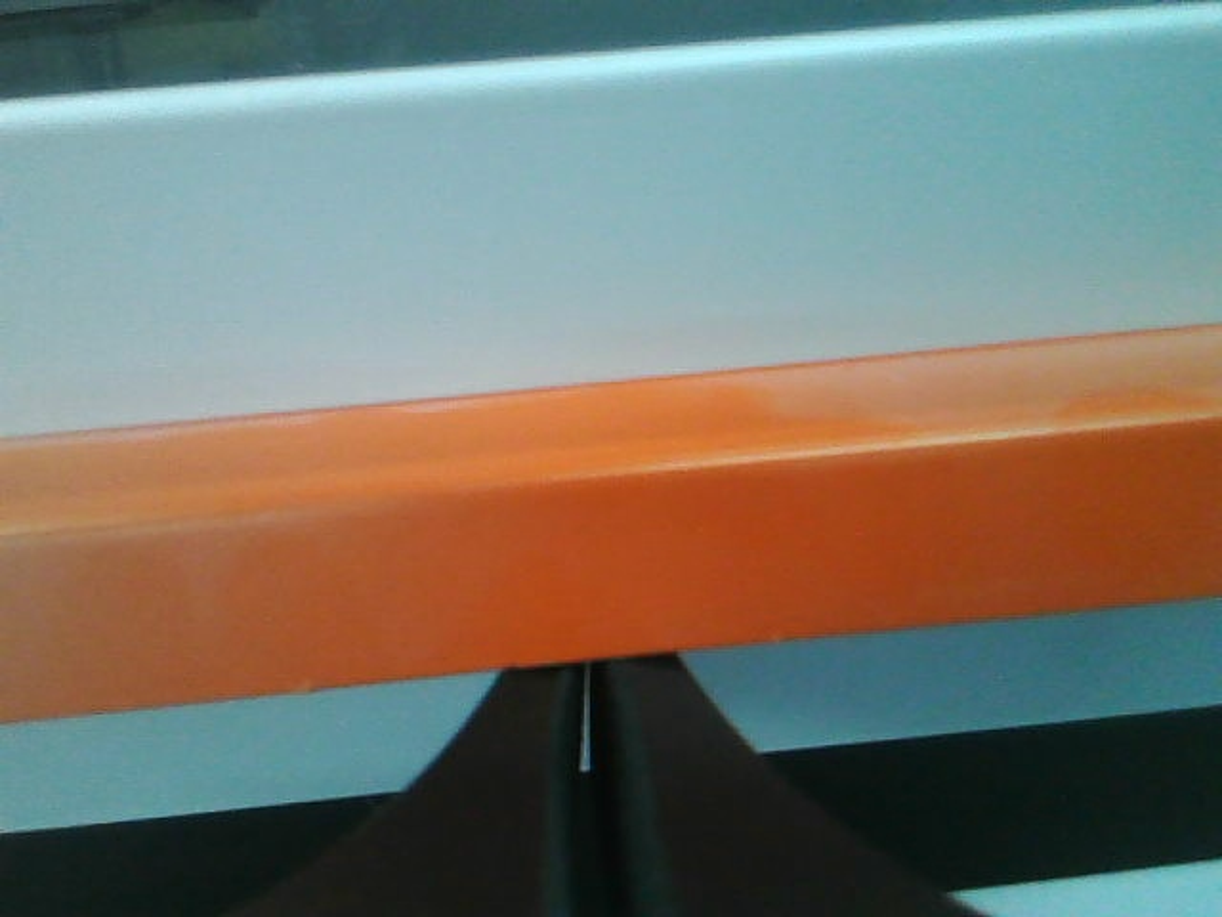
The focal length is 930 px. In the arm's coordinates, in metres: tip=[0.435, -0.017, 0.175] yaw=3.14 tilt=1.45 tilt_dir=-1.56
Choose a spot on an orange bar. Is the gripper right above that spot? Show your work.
Orange bar: at (319, 549)
Spot straight below the gripper: (592, 649)
Error right in the image ≈ -0.025 m
Error up in the image ≈ -0.015 m (measured in the arm's xy plane; from this camera angle, the point appears above the landing spot)
Image right, in the arm's axes = (cos(yaw), sin(yaw)) = (cos(3.14), sin(3.14)) = (-1.000, 0.002)
Image up, in the arm's axes = (-sin(yaw), cos(yaw)) = (-0.002, -1.000)
Move = error right × image right + error up × image up = -0.025 × (-1.000, 0.002) + (-0.015) × (-0.002, -1.000) = (0.025, 0.015) m
Goal = tip + move = (0.435, -0.017) + (0.025, 0.015) = (0.460, -0.002) m
Length of the move = √(0.025² + 0.015²) = 0.029 m
Lined up (within 0.02 m)? 0.029 ≥ 0.02, so no
